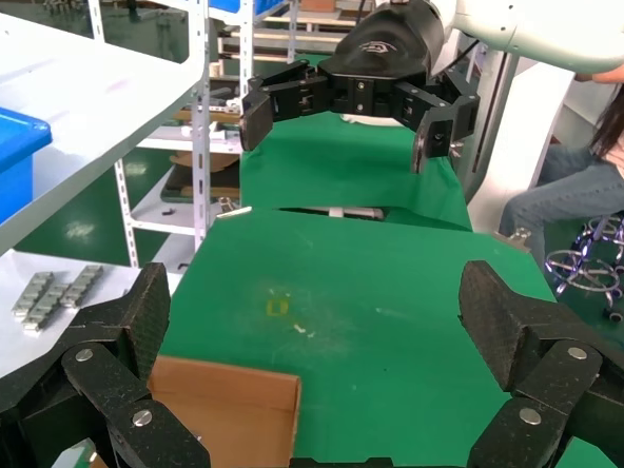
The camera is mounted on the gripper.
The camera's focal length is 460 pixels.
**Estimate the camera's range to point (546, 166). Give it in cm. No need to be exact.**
185 cm.

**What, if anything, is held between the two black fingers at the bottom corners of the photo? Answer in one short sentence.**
The gripper is not holding anything.

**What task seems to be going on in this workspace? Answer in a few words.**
Robot arms working at a table

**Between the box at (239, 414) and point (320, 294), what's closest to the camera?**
The box at (239, 414).

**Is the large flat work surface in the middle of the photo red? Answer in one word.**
No

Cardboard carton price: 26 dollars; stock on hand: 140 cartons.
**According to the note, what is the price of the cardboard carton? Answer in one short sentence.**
The cardboard carton costs 26 dollars.

